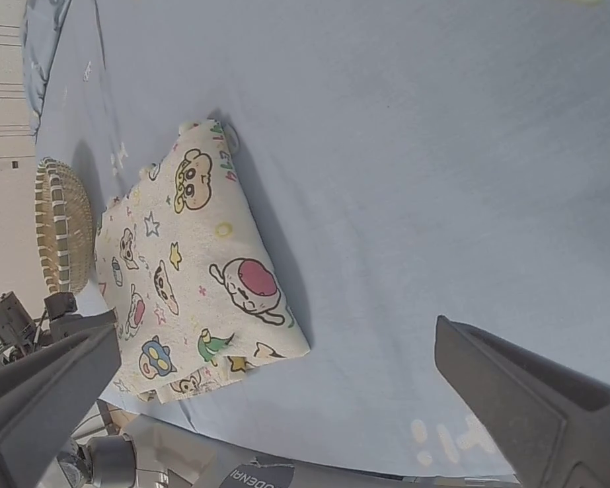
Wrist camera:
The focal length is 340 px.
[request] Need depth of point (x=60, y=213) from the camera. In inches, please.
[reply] Around 18.2 inches
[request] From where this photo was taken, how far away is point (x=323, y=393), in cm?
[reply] Around 24.2 centimetres
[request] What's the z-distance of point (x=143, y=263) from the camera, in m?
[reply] Around 0.324 metres
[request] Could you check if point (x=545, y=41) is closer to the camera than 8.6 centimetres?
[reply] No
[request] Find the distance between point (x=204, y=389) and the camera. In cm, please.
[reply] Around 33.3 centimetres
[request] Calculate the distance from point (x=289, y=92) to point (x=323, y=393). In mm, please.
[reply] Around 207 millimetres
